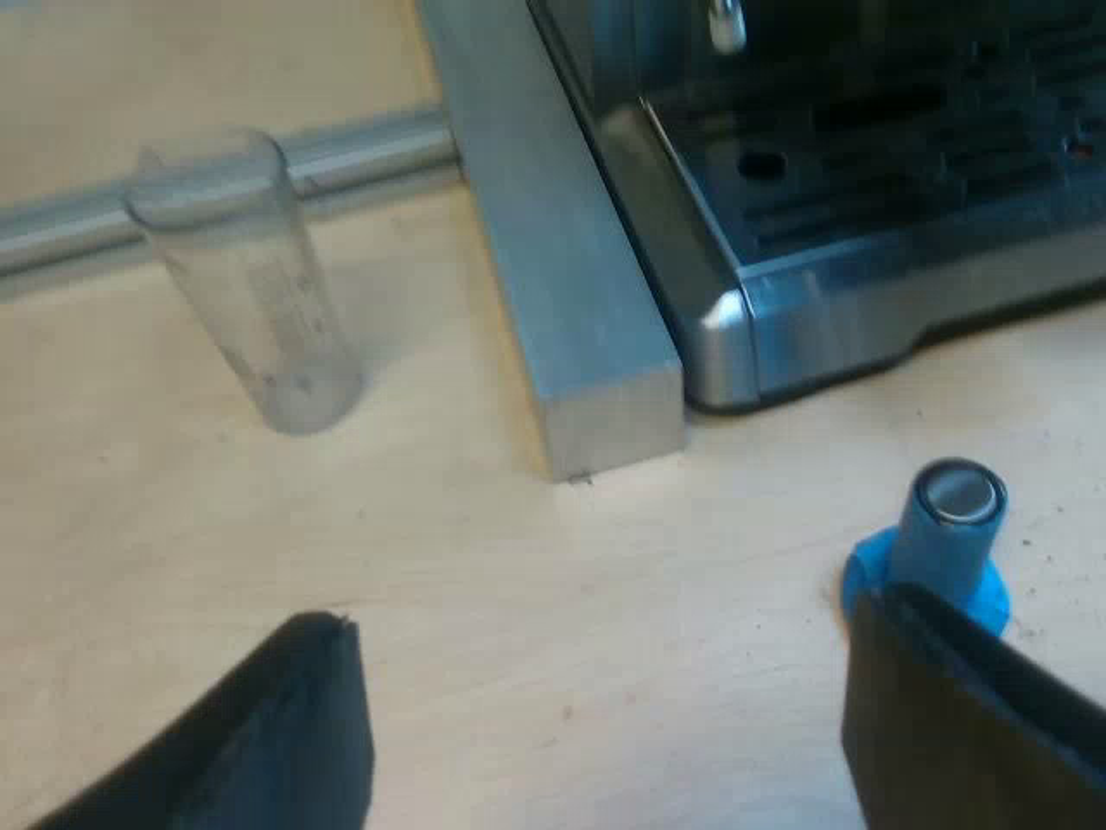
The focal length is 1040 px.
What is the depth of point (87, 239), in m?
0.484
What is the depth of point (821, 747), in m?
0.319
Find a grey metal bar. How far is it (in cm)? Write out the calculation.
Pixel: (562, 260)
Edges: (490, 242), (615, 207)
Size in the image = sqrt((615 - 490)^2 + (242 - 207)^2) = 130 px
Real size ≈ 5.1 cm
Distance = focal length * real size / size in the image = 1040 * 5.1 / 130 = 40.8 cm
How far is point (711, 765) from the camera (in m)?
0.320
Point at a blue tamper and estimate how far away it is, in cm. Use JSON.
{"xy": [942, 543], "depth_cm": 29.0}
